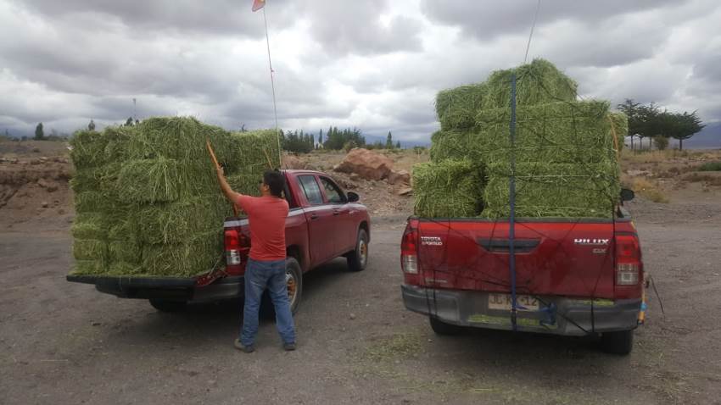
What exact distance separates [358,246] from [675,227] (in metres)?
10.5

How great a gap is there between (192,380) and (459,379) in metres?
2.25

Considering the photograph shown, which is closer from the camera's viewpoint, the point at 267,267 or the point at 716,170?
the point at 267,267

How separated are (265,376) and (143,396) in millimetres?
959

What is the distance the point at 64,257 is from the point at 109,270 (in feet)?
21.7

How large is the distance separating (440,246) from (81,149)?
3.79m

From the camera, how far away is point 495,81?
5633 mm

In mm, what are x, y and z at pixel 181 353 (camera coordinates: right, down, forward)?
(-1751, 1477, 5047)

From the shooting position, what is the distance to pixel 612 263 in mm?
3854

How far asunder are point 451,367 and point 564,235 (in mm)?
1556

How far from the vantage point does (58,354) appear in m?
5.06

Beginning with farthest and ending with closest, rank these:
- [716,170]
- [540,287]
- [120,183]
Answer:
[716,170] > [120,183] > [540,287]

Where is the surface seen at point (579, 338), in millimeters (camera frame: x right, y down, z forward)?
(2201, 1366, 5191)

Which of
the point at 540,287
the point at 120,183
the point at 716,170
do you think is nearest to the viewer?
the point at 540,287

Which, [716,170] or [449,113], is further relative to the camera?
[716,170]

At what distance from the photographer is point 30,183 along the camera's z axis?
19.1m

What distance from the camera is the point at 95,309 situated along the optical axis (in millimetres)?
6660

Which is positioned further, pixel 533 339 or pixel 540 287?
pixel 533 339

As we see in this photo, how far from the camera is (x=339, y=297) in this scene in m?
7.06

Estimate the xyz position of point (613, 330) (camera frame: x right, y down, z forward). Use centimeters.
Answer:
(192, 97, 392)

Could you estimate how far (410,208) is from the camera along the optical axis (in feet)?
60.7

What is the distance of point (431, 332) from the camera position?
18.1 ft

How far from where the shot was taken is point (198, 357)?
4918 mm
